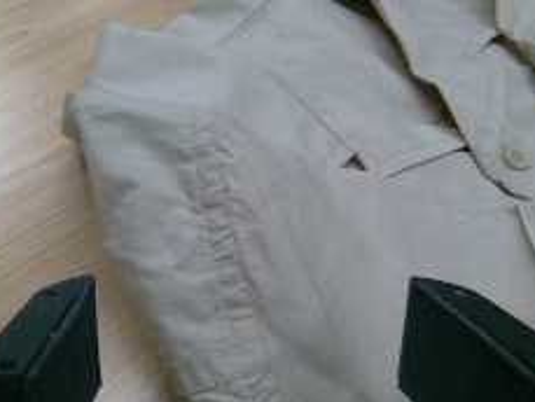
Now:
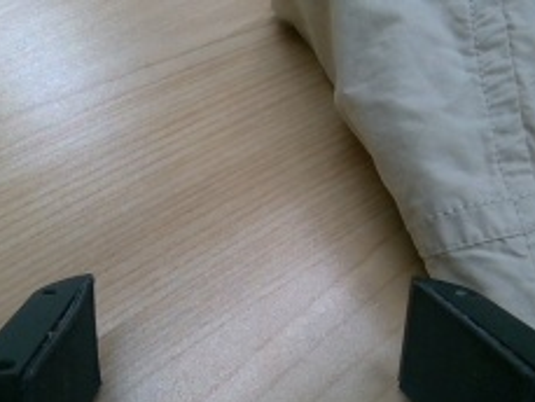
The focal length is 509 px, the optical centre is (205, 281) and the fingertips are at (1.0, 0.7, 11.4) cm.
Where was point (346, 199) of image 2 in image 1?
[131, 329]
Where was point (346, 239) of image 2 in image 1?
[136, 364]
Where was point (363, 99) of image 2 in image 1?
[115, 255]
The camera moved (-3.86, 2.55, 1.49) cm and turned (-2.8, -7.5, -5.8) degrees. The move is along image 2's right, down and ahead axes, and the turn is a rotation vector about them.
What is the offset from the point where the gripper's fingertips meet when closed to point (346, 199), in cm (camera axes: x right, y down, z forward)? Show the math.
Same point in image 1: (131, 329)
Lens distortion: small
Without the rotation = (131, 329) rotated by (2.8, 7.5, 5.8) degrees = (195, 299)
Disparity in x = 195 - 346 = -151 px
Pixels from centre = 195 - 205 = -10 px
Depth = (focal length * move right - pixels from centre * move ahead) / disparity = (509 * (-3.86) - (-10) * 1.49) / (-151) = (-1964.74 - (-14.9)) / (-151) = -1949.84 / (-151) = 12.9 cm
Right of the camera = (x - centre x) * depth / focal length = (346 - 205) * 12.9 / 509 = 3.6 cm
Down from the camera = (y - centre y) * depth / focal length = (199 - 281) * 12.9 / 509 = -2.1 cm
Offset = (right, down, depth) - fingertips = (3.6, -2.1, 12.9) - (1.0, 0.7, 11.4) = (2.6, -2.8, 1.5) cm
Is that point where the fingertips would close? no
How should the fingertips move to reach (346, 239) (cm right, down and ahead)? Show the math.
Same point in image 1: (136, 364)
Lens distortion: small
Without the rotation = (136, 364) rotated by (2.8, 7.5, 5.8) degrees = (197, 334)
Disparity in x = 197 - 346 = -149 px
Pixels from centre = 197 - 205 = -8 px
Depth = (focal length * move right - pixels from centre * move ahead) / disparity = (509 * (-3.86) - (-8) * 1.49) / (-149) = (-1964.74 - (-11.92)) / (-149) = -1952.82 / (-149) = 13.1 cm
Right of the camera = (x - centre x) * depth / focal length = (346 - 205) * 13.1 / 509 = 3.6 cm
Down from the camera = (y - centre y) * depth / focal length = (239 - 281) * 13.1 / 509 = -1.1 cm
Offset = (right, down, depth) - fingertips = (3.6, -1.1, 13.1) - (1.0, 0.7, 11.4) = (2.6, -1.8, 1.7) cm
Is that point where the fingertips would close? no
